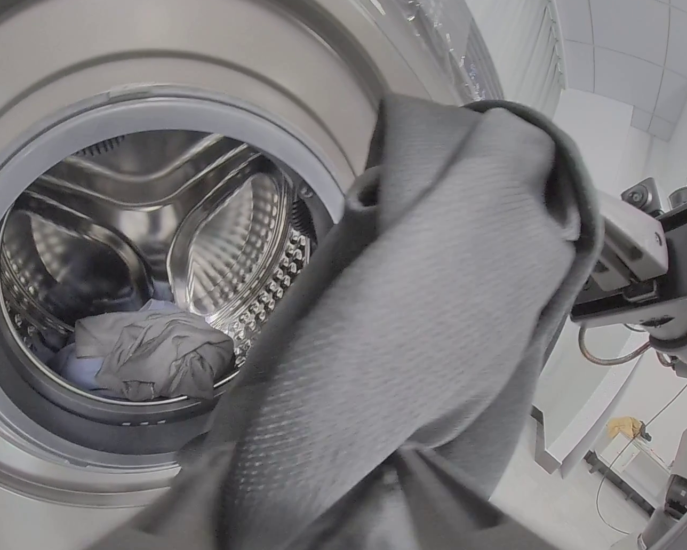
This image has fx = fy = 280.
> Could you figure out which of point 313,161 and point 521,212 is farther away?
point 313,161
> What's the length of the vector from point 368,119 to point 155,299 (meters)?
0.426 m
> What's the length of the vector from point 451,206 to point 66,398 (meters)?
0.333 m
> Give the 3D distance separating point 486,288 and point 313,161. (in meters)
0.145 m
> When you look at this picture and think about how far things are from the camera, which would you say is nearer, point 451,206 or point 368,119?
point 451,206
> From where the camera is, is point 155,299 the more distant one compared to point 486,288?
yes
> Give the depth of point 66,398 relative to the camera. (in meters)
0.168 m
